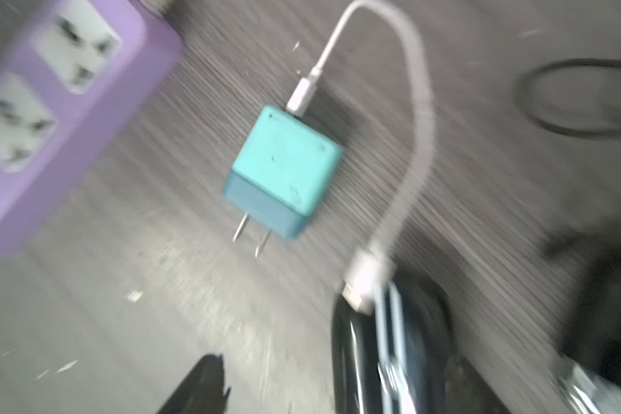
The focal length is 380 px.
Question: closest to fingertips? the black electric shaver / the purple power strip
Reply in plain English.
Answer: The black electric shaver is the nearer one.

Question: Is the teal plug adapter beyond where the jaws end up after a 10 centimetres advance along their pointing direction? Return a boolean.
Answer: false

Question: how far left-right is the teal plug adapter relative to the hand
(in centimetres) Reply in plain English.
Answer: Around 2.9 centimetres to the left.

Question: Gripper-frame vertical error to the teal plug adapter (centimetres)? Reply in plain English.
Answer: You need 0.8 centimetres up.

